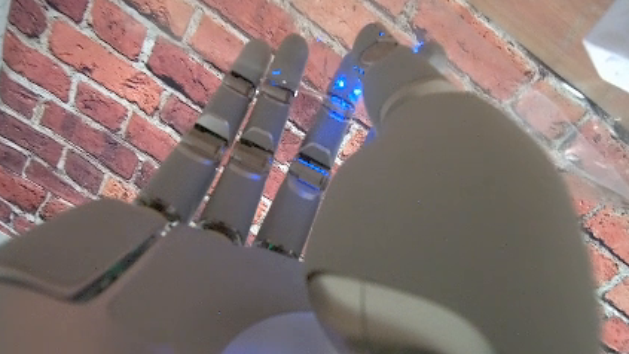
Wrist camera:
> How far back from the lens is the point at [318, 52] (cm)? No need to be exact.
49 cm or so.
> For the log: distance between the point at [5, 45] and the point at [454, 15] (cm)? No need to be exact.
I get 71 cm.
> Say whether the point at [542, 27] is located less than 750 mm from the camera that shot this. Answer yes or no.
yes
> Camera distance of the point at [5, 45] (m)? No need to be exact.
Close to 0.52 m.
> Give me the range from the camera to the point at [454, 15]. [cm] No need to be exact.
46 cm or so.
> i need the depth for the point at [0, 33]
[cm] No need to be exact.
Depth: 52 cm.
